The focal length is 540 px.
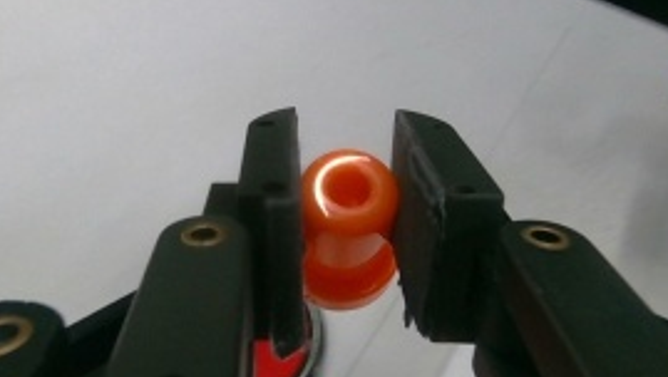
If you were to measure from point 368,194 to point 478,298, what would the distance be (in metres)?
0.029

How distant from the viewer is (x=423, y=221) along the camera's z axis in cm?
8.8

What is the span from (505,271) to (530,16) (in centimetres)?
37.7

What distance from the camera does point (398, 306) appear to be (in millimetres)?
220

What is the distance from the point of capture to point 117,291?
0.199 meters

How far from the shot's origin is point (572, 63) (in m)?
0.372

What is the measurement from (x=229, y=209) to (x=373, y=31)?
28.9 centimetres

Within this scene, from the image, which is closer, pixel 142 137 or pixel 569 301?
pixel 569 301

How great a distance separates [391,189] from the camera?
101 millimetres

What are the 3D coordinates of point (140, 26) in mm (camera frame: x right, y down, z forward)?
(-112, -93, 307)

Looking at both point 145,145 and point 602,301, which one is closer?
point 602,301

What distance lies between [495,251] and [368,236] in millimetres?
29

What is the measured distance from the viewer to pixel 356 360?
0.200m

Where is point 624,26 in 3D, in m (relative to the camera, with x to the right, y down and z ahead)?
(0.219, -0.123, 0.421)

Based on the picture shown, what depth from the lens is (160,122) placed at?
10.25 inches

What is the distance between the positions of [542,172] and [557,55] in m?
0.122

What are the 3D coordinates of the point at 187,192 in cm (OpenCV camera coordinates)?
(-6.5, 0.2, 23.6)

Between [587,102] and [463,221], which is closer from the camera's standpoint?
[463,221]

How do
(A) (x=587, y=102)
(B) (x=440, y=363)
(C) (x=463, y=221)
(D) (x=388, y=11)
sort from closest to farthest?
(C) (x=463, y=221)
(B) (x=440, y=363)
(A) (x=587, y=102)
(D) (x=388, y=11)

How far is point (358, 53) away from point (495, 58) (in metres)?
0.094

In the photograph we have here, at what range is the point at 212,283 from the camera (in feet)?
0.212

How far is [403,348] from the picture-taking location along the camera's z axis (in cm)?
20.7

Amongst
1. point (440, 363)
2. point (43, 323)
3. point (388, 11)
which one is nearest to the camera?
point (43, 323)
